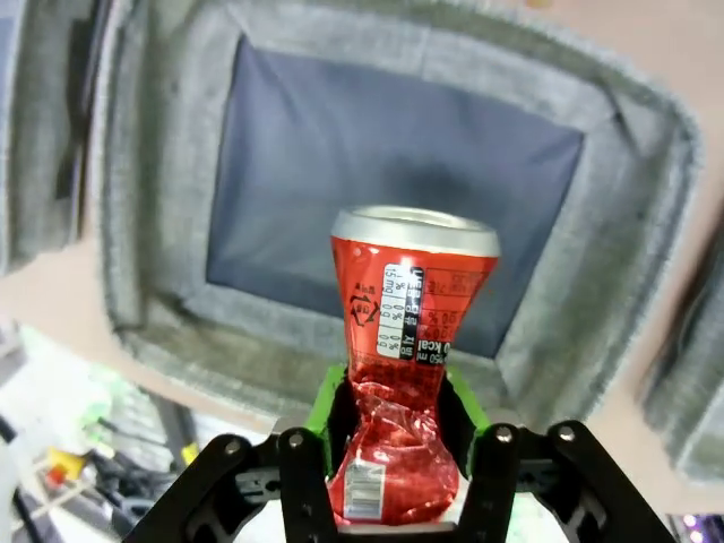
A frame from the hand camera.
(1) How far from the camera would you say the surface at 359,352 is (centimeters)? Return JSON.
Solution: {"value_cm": 11.8}
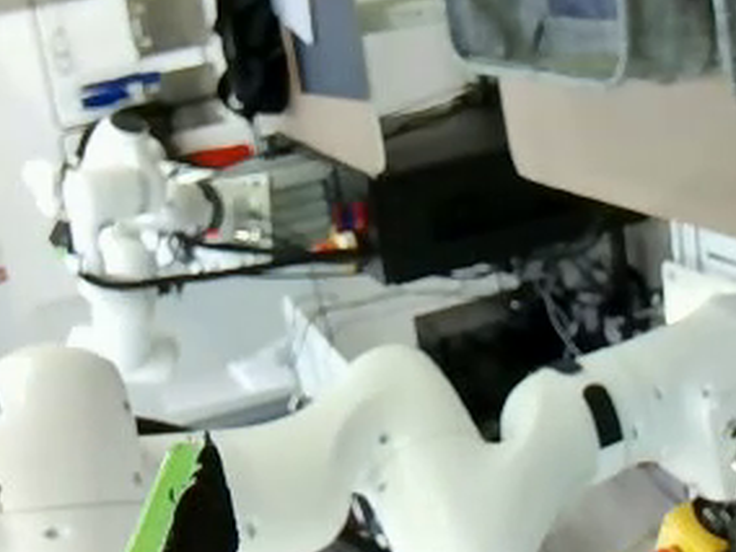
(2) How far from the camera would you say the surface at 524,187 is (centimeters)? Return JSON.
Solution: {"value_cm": 199.1}
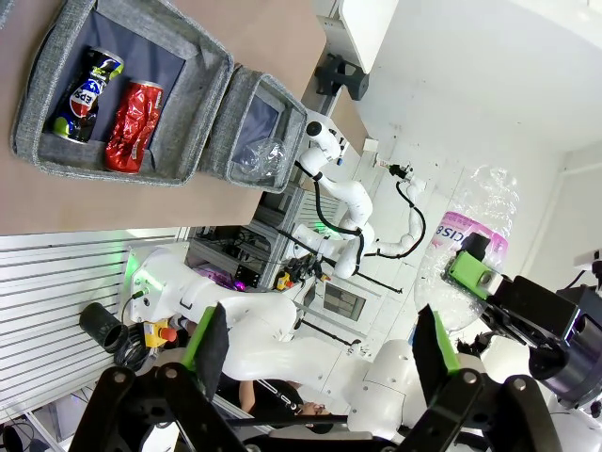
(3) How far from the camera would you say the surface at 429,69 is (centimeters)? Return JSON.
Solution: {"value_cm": 278.0}
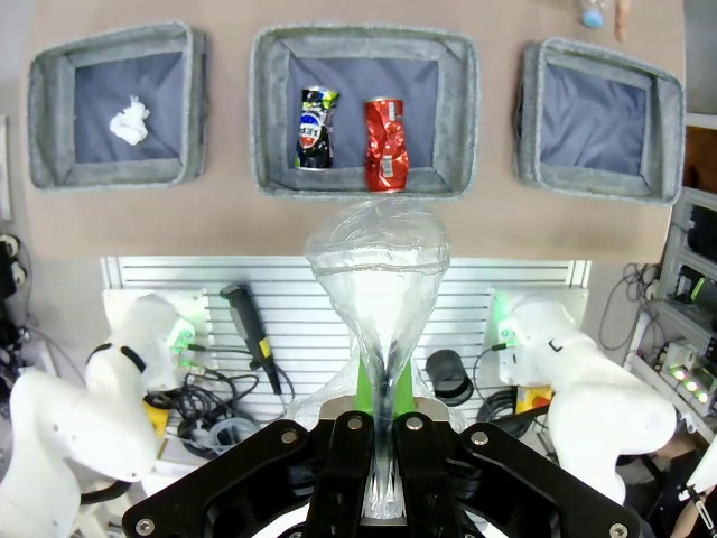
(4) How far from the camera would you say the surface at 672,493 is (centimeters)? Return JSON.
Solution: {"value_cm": 154.1}
